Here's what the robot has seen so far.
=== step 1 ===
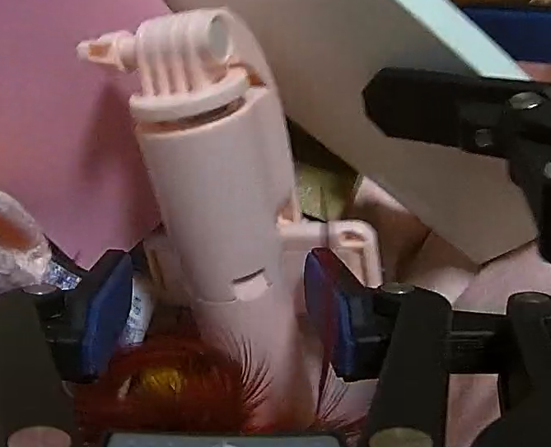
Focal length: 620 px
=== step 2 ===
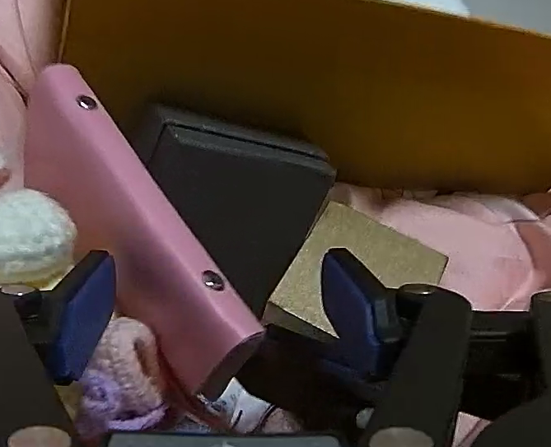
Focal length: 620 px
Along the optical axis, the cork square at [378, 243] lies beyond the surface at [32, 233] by 10.6 cm.
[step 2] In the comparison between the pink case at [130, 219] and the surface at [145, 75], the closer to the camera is the pink case at [130, 219].
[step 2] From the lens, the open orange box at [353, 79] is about 23.4 cm away.
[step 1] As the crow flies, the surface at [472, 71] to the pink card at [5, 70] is 11.4 cm.
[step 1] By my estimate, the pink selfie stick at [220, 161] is 12.8 cm from the camera.
